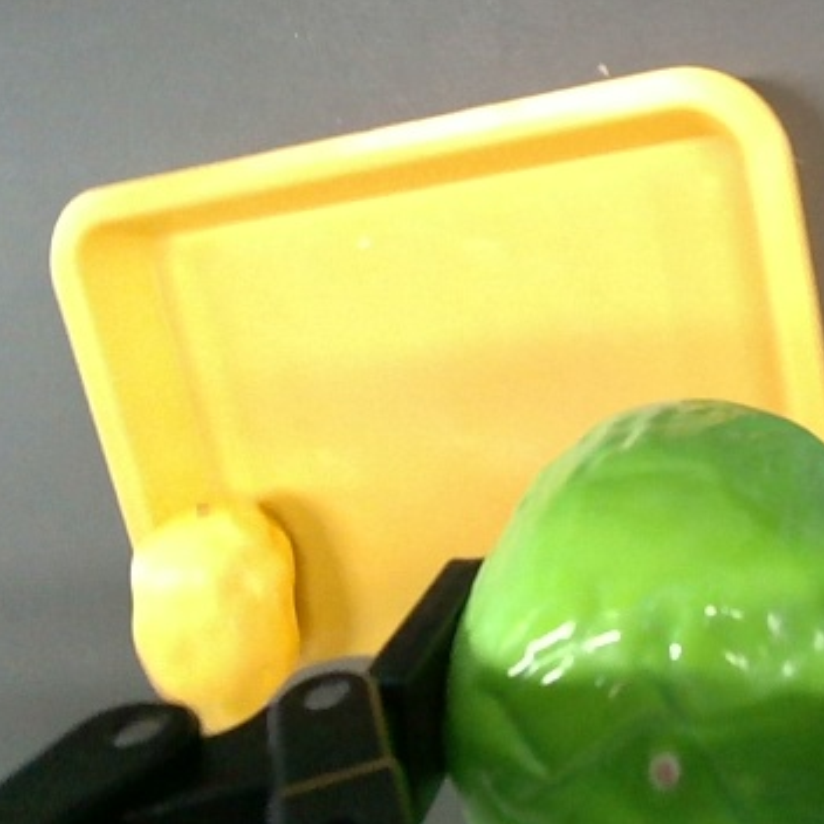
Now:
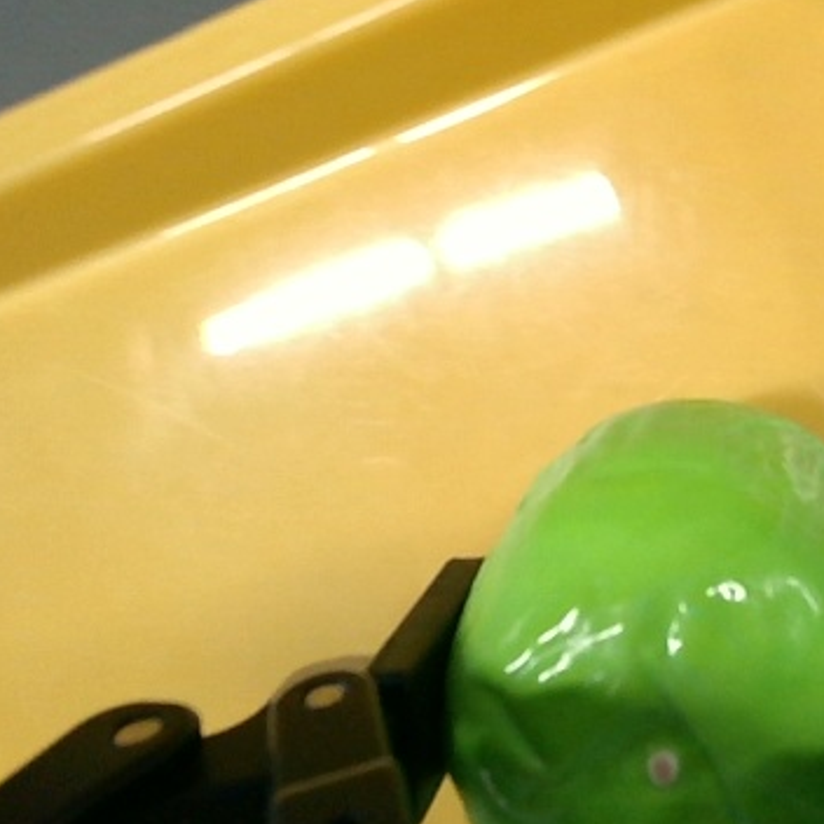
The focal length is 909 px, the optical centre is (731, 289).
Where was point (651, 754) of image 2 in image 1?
moved
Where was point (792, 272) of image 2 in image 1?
[660, 306]
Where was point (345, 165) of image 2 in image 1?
[431, 198]
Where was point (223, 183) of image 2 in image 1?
[365, 198]
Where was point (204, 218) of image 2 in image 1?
[353, 212]
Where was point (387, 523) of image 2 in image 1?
[438, 391]
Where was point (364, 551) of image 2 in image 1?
[425, 403]
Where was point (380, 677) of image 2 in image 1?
on the gripper
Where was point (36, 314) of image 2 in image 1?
[260, 245]
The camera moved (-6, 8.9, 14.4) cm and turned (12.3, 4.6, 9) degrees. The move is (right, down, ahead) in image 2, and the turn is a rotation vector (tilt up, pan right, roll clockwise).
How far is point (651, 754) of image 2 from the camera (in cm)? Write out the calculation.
In image 1: it moved, so can't triangulate
Estimated depth ≈ 12.1 cm
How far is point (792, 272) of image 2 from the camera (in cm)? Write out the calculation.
In image 1: (660, 306)
Lens distortion: small
With the camera's turn undone = (660, 306) rotated by (-12.3, -4.6, -9) degrees = (602, 523)
Disparity in y = 523 − 272 = 251 px
Pixels from centre = 523 − 289 = 234 px
Depth = (focal length × move down − pixels from centre × move ahead) / disparity = (909 × 8.9 − 234 × 14.4) / 251 = (8090.1 − 3369.6) / 251 = 4720.5 / 251 = 18.8 cm
